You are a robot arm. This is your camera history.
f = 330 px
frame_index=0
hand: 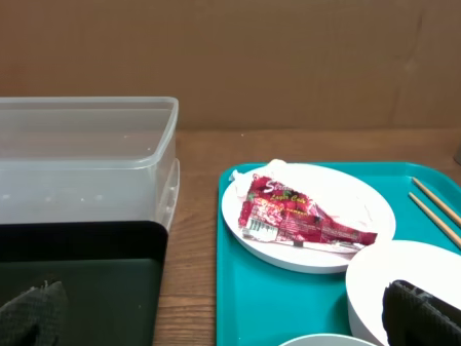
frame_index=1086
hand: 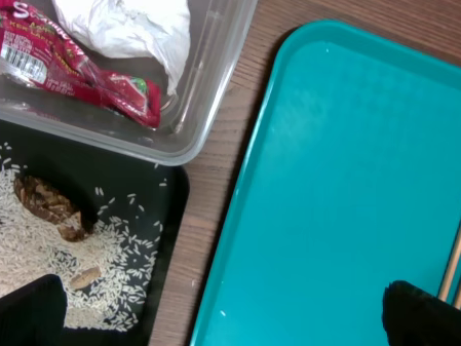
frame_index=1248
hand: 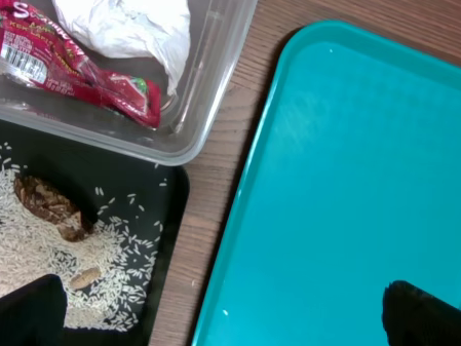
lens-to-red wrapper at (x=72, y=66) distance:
229 mm
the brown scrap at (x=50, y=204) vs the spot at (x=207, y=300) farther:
the spot at (x=207, y=300)
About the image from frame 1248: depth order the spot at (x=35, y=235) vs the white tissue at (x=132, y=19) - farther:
the spot at (x=35, y=235)
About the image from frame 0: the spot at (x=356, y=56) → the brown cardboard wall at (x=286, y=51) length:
117 mm
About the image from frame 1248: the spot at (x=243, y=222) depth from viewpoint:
313 mm
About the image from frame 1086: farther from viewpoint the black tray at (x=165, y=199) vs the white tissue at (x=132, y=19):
the black tray
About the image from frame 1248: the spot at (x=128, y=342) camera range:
310 mm
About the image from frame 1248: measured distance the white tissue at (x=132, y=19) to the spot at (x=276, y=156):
163 mm
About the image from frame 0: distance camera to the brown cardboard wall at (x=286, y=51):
551 mm
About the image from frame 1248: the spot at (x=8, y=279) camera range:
281 mm
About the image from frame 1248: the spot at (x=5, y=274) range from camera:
280 mm
